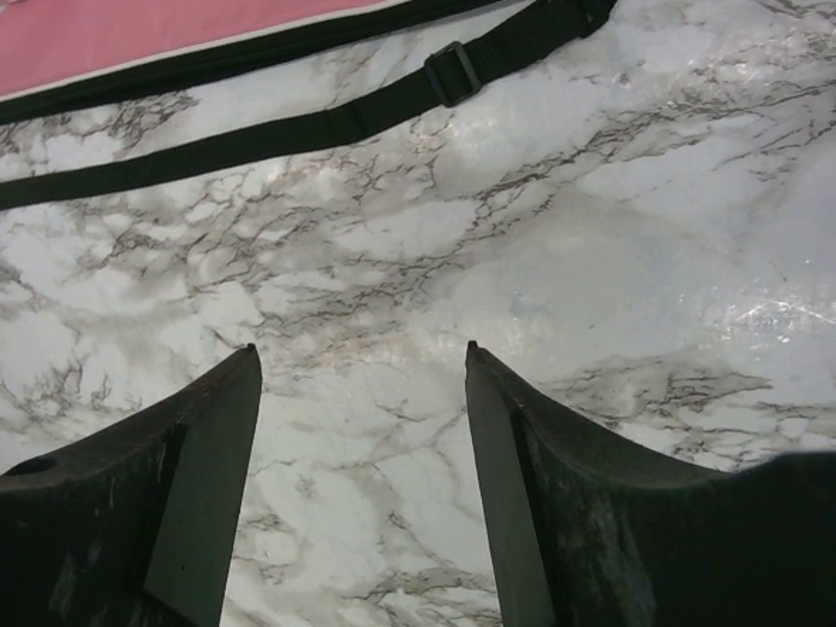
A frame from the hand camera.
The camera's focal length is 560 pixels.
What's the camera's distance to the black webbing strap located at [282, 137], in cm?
28.7 cm
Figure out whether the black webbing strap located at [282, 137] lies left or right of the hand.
left
